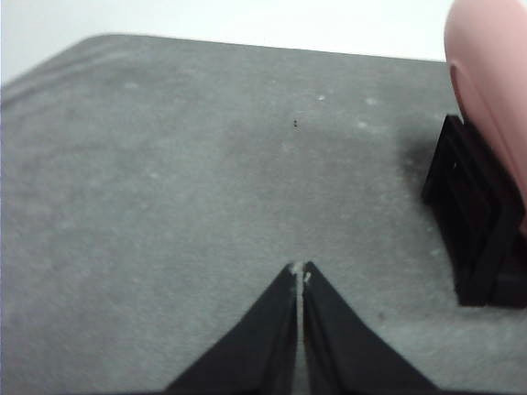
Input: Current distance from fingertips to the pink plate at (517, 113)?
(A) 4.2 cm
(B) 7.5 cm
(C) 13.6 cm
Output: (C) 13.6 cm
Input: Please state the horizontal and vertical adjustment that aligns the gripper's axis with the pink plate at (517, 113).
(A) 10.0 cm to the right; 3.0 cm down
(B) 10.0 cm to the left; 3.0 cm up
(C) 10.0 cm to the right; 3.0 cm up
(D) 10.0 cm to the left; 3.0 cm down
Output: (C) 10.0 cm to the right; 3.0 cm up
